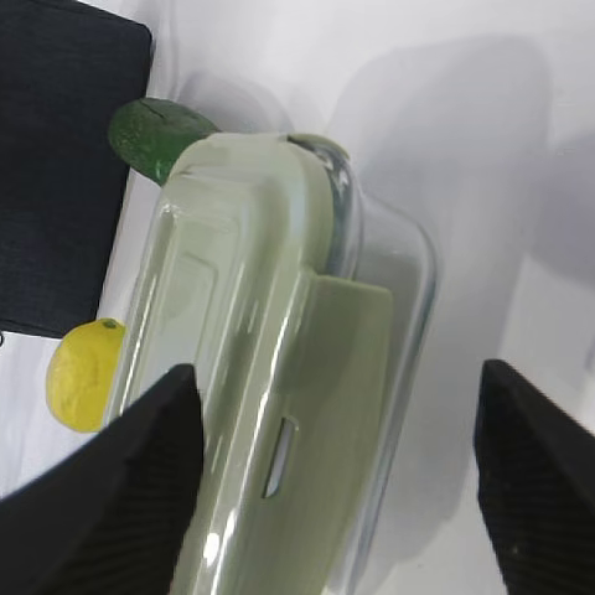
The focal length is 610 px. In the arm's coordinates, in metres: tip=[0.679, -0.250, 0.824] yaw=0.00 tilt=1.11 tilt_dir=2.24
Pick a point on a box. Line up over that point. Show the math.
Box: at (278, 373)
Going straight down, the gripper lands at: (511, 424)
Offset right in the picture ≈ -0.020 m
Offset up in the picture ≈ 0.009 m
Picture right, in the arm's axes = (cos(yaw), sin(yaw)) = (cos(0.00), sin(0.00)) = (1.000, 0.000)
Picture up, in the arm's axes = (-sin(yaw), cos(yaw)) = (0.000, 1.000)
Move = offset right × picture right + offset up × picture up = -0.020 × (1.000, 0.000) + 0.009 × (0.000, 1.000) = (-0.020, 0.009) m
Goal = tip + move = (0.679, -0.250) + (-0.020, 0.009) = (0.659, -0.241) m
Length of the move = √((-0.020)² + 0.009²) = 0.022 m
Lined up already (within 0.02 m)? 0.022 ≥ 0.02, so no
